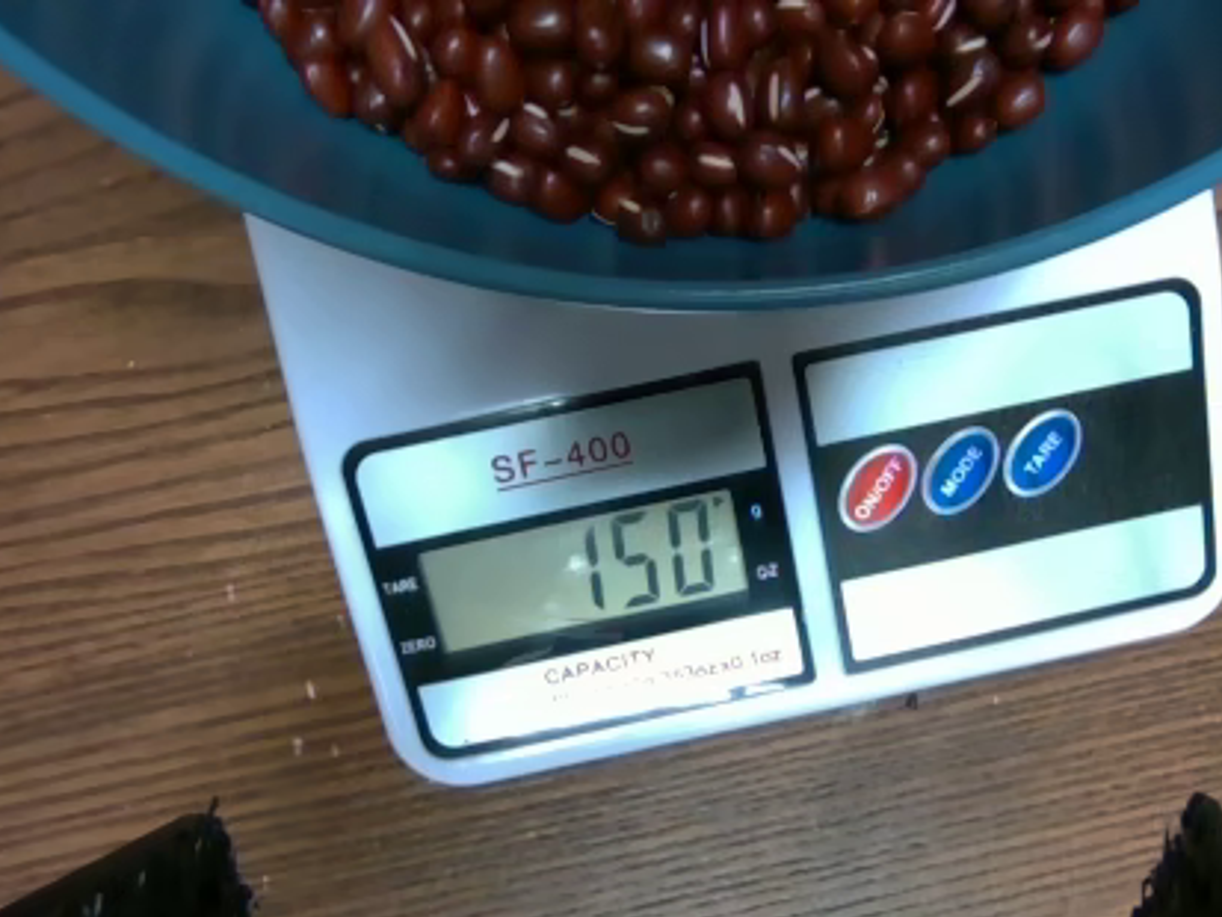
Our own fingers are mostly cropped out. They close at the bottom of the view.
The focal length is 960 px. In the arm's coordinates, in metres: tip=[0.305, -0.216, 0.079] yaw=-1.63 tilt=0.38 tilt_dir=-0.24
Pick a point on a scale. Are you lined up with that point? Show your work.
Scale: at (702, 522)
Where the gripper would land: (680, 695)
Gap right in the image ≈ 0.003 m
Gap up in the image ≈ 0.030 m
Image right, in the arm's axes = (cos(yaw), sin(yaw)) = (cos(-1.63), sin(-1.63)) = (-0.059, -0.998)
Image up, in the arm's axes = (-sin(yaw), cos(yaw)) = (0.998, -0.059)
Move = gap right × image right + gap up × image up = 0.003 × (-0.059, -0.998) + 0.030 × (0.998, -0.059) = (0.030, -0.005) m
New position = tip + move = (0.305, -0.216) + (0.030, -0.005) = (0.335, -0.221) m
Distance to move = √(0.030² + (-0.005)²) = 0.030 m
Lined up (within 0.02 m)? 0.030 ≥ 0.02, so no
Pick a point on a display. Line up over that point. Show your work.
Display: at (584, 572)
Where the gripper would land: (680, 695)
Gap right in the image ≈ -0.017 m
Gap up in the image ≈ 0.022 m
Image right, in the arm's axes = (cos(yaw), sin(yaw)) = (cos(-1.63), sin(-1.63)) = (-0.059, -0.998)
Image up, in the arm's axes = (-sin(yaw), cos(yaw)) = (0.998, -0.059)
Move = gap right × image right + gap up × image up = -0.017 × (-0.059, -0.998) + 0.022 × (0.998, -0.059) = (0.023, 0.016) m
New position = tip + move = (0.305, -0.216) + (0.023, 0.016) = (0.328, -0.200) m
Distance to move = √(0.023² + 0.016²) = 0.028 m
Lined up to begin with (within 0.02 m)? 0.028 ≥ 0.02, so no
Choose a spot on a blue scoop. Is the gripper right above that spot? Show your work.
Blue scoop: at (1217, 75)
Where the gripper would land: (680, 695)
Gap right in the image ≈ 0.047 m
Gap up in the image ≈ 0.078 m
Image right, in the arm's axes = (cos(yaw), sin(yaw)) = (cos(-1.63), sin(-1.63)) = (-0.059, -0.998)
Image up, in the arm's axes = (-sin(yaw), cos(yaw)) = (0.998, -0.059)
Move = gap right × image right + gap up × image up = 0.047 × (-0.059, -0.998) + 0.078 × (0.998, -0.059) = (0.075, -0.052) m
New position = tip + move = (0.305, -0.216) + (0.075, -0.052) = (0.380, -0.268) m
Distance to move = √(0.075² + (-0.052)²) = 0.091 m
Lined up (within 0.02 m)? 0.091 ≥ 0.02, so no
